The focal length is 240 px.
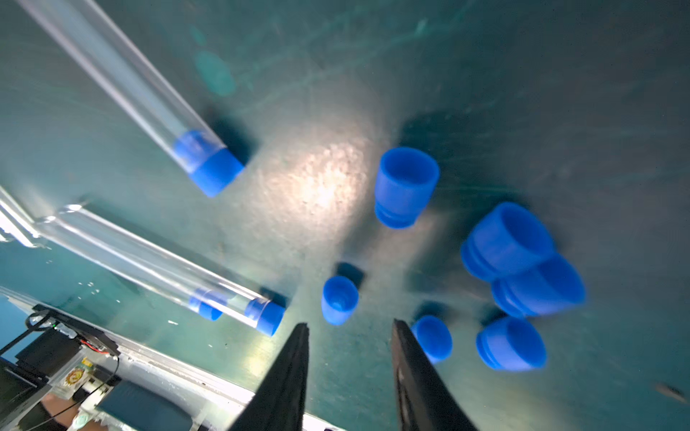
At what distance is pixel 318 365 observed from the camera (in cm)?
18.2

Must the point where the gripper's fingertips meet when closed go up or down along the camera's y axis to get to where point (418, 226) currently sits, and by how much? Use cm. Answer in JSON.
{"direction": "up", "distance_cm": 4.3}

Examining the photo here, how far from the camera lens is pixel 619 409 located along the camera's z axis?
0.335ft

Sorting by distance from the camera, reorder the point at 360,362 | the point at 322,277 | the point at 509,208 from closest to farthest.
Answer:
the point at 509,208 < the point at 322,277 < the point at 360,362

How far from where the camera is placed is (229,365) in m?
0.269

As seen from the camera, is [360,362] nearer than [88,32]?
No

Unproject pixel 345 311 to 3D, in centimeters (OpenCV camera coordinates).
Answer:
(0.0, 4.2, 9.8)

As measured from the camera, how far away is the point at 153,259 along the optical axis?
156mm

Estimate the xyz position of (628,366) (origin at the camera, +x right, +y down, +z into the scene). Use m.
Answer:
(0.102, 0.056, 0.087)

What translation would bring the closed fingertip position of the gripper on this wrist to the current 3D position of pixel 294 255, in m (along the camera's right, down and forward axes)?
(-0.025, -0.027, 0.019)

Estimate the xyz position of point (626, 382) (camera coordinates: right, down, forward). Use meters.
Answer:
(0.107, 0.065, 0.092)

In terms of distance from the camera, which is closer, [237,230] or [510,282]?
[510,282]

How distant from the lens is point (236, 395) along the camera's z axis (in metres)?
0.347

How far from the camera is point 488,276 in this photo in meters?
0.066

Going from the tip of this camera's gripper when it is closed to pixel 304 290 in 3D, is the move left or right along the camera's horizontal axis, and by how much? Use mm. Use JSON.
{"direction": "left", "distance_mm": 22}

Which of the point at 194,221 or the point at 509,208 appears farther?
the point at 194,221

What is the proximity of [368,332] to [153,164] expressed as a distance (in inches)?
5.18

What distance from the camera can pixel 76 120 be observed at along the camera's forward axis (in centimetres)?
11.1

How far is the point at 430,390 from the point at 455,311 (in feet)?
0.136

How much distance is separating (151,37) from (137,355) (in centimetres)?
55.8

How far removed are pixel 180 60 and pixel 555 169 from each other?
11.1 cm

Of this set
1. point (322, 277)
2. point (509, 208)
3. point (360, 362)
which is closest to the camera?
point (509, 208)

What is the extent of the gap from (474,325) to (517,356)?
0.084 feet

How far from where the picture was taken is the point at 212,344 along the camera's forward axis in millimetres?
245

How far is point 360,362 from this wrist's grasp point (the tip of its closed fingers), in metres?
0.078

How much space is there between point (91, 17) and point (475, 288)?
5.97 inches

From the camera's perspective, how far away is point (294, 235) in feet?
0.348
